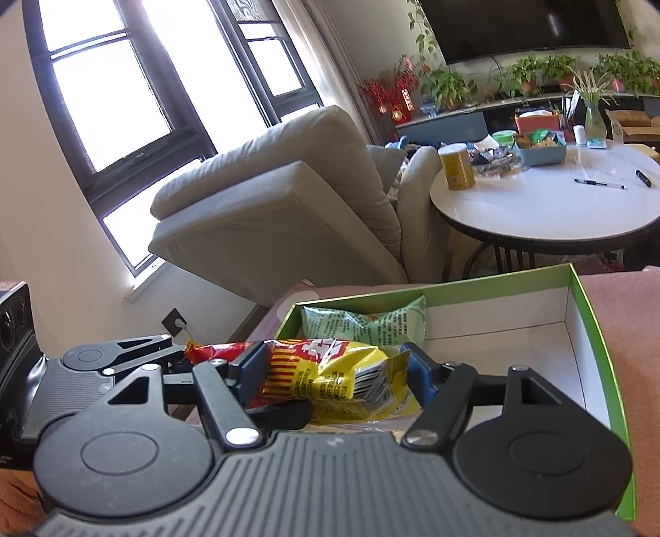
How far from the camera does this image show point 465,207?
69.1 cm

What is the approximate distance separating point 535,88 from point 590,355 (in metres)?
2.228

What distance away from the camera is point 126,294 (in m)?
0.903

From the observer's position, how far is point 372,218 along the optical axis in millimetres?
613

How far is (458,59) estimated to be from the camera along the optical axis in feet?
5.607

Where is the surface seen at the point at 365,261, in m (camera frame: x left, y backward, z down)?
(-0.065, -0.597, -0.027)

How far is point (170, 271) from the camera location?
1.071m

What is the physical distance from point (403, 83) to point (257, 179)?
6.476ft

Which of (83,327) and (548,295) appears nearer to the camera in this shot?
(548,295)

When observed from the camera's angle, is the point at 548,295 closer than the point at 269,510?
No

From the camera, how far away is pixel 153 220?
1112 mm

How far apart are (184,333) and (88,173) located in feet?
2.424

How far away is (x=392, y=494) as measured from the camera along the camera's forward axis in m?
0.040

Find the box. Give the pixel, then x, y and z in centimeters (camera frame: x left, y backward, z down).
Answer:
[590, 319], at (-18.3, -15.8, 3.2)

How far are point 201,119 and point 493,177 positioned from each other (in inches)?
49.84

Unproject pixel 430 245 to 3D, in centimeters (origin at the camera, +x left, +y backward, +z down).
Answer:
(-25.7, -78.0, -7.8)

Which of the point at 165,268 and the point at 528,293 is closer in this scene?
the point at 528,293

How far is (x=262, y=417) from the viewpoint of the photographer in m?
0.126
